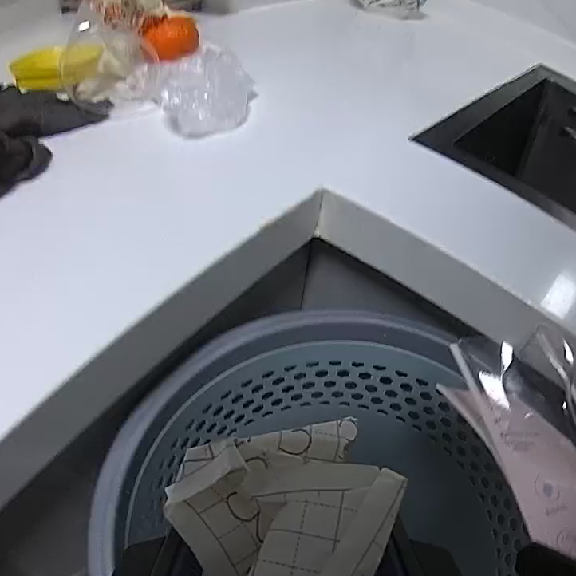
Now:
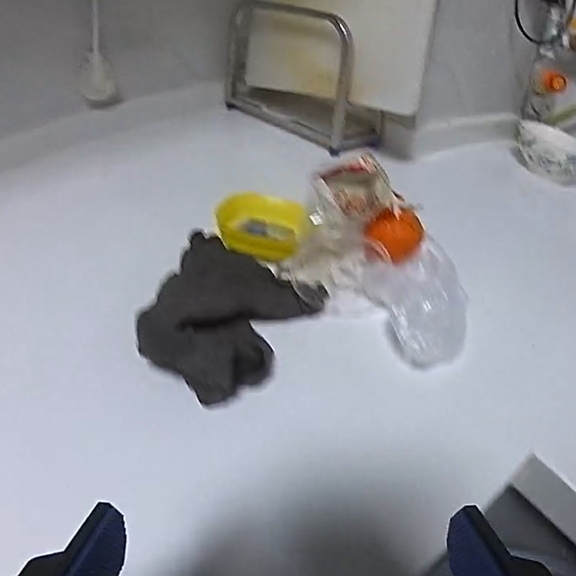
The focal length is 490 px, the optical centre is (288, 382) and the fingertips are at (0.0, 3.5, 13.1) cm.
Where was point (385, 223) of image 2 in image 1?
[155, 28]
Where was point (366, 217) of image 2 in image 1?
[132, 24]
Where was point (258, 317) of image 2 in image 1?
[43, 132]
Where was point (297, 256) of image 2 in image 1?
[89, 86]
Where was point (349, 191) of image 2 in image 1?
[107, 0]
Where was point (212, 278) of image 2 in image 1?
[5, 113]
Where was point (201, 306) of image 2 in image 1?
out of view
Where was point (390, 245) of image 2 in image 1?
[160, 44]
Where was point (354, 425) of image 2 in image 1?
[117, 188]
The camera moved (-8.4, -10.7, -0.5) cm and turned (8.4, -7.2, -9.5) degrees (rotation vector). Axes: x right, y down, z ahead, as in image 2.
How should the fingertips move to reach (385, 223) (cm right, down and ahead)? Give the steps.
Match in image 1: (155, 28)
Lens distortion: too large to triangulate
Depth by eye ≈ 31.5 cm
Right of the camera ≈ 6.6 cm
Down from the camera ≈ -10.7 cm
From the fingertips = (right, down, depth) - fingertips = (6.6, -10.7, 31.5) - (0.0, 3.5, 13.1) = (6.6, -14.2, 18.4) cm
Between the fingers? no
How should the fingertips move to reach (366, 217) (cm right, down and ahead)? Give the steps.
Match in image 1: (132, 24)
Lens distortion: too large to triangulate
Depth by eye ≈ 30.4 cm
Right of the camera ≈ 5.1 cm
Down from the camera ≈ -10.8 cm
From the fingertips = (right, down, depth) - fingertips = (5.1, -10.8, 30.4) - (0.0, 3.5, 13.1) = (5.1, -14.3, 17.3) cm
Between the fingers? no
